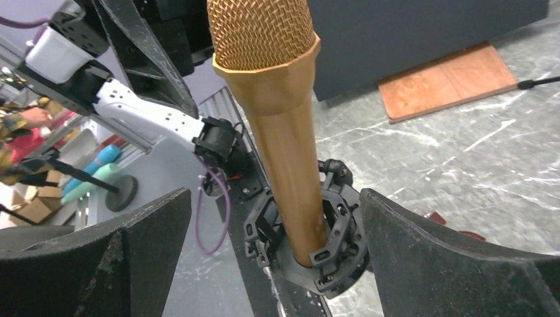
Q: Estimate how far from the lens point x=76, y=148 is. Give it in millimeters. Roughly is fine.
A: roughly 1015 millimetres
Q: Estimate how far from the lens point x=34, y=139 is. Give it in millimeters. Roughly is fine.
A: roughly 1201 millimetres
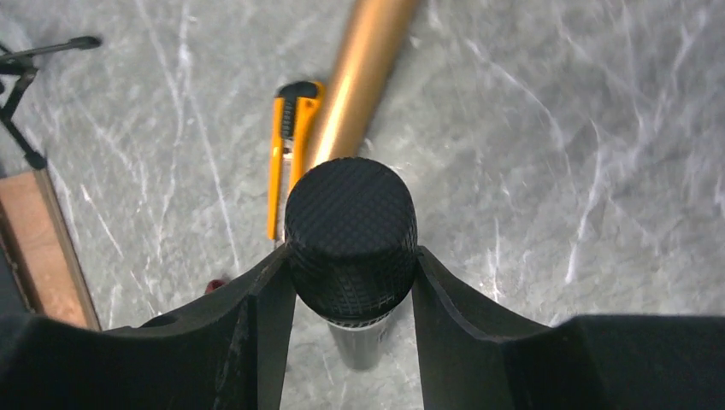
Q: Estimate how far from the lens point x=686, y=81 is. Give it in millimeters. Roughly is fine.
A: roughly 183 millimetres
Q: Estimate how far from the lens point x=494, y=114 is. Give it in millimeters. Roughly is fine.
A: roughly 223 millimetres
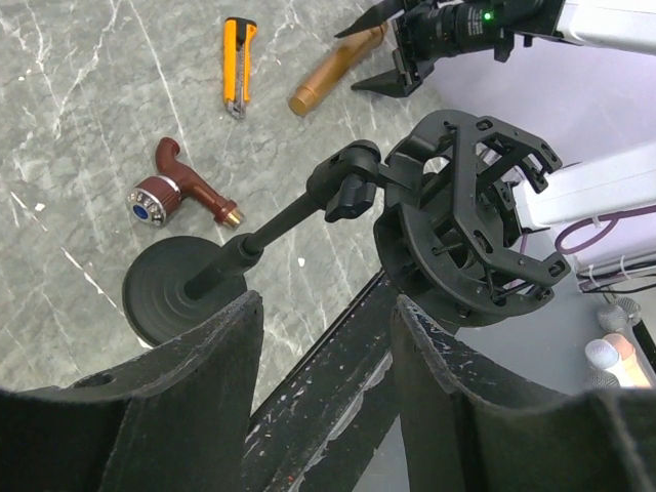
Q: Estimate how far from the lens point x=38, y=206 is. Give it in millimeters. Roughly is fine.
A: roughly 372 millimetres
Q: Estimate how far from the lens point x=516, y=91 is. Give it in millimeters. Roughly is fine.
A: roughly 694 millimetres
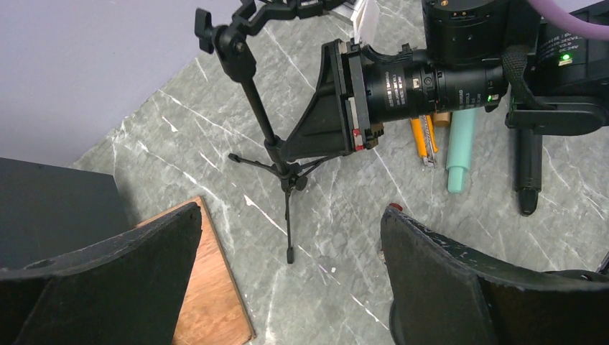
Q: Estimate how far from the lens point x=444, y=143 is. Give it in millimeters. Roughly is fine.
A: roughly 482 millimetres
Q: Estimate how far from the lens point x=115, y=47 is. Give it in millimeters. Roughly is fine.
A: roughly 475 millimetres
